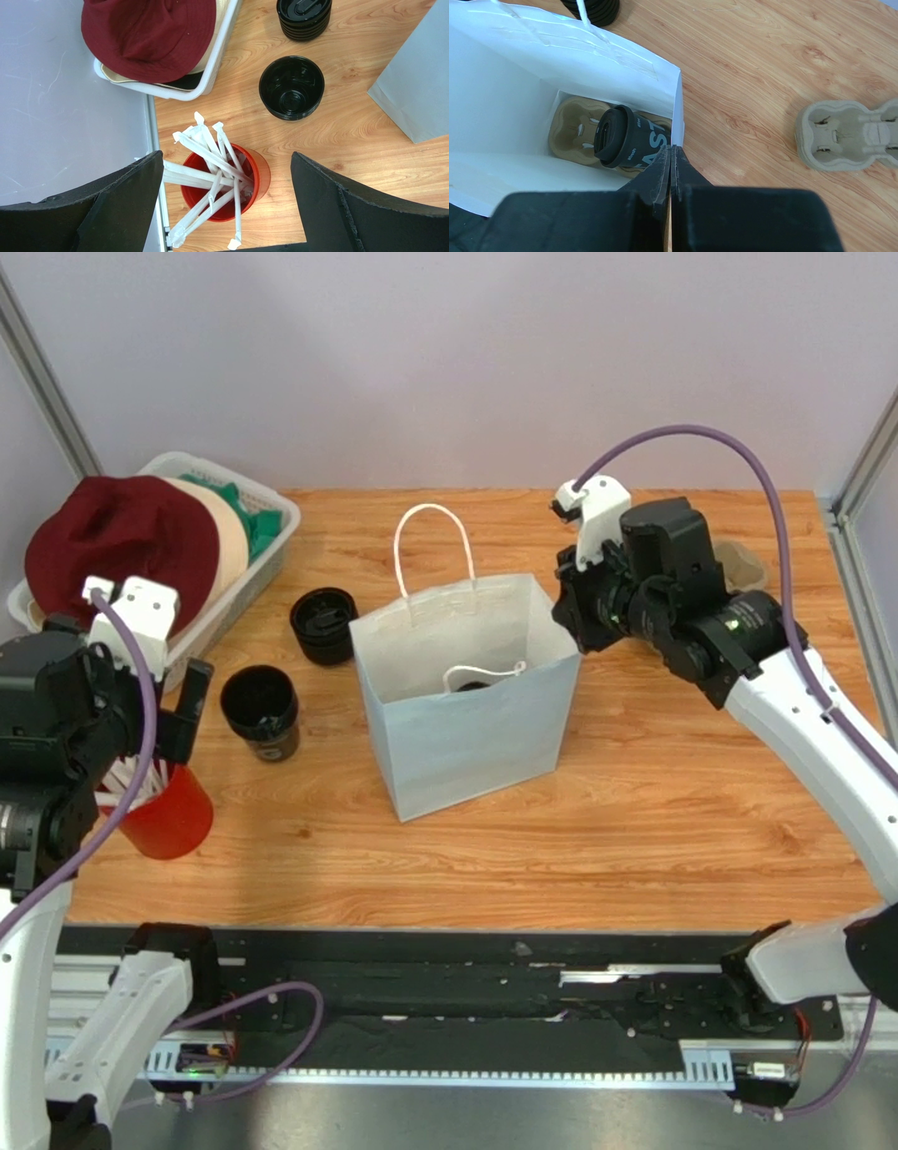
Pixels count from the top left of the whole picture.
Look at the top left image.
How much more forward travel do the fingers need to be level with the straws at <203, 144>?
approx. 3.4 inches
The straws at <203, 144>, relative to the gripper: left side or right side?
left
